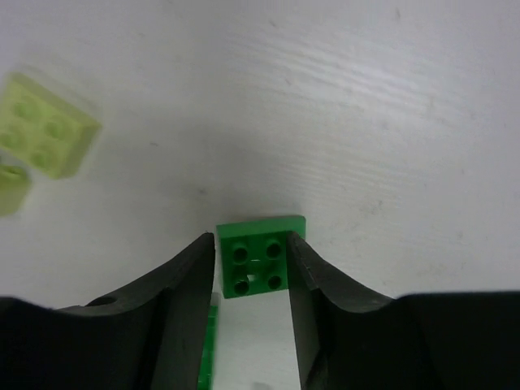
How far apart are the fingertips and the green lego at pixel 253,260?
I'd put it at 1.1 centimetres.
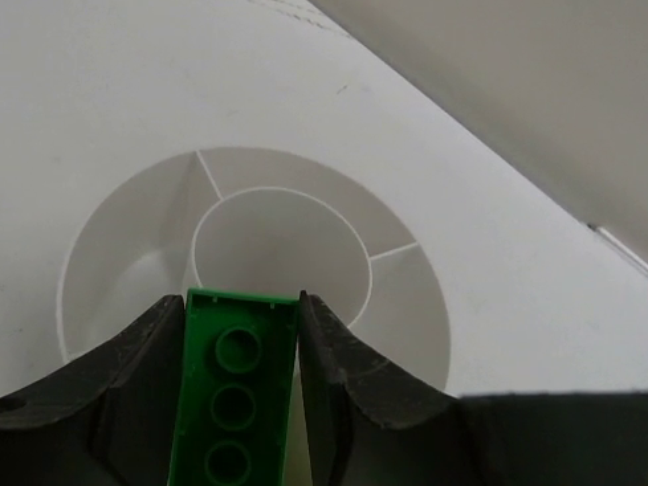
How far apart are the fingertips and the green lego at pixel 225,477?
I'd put it at 4.6 centimetres.
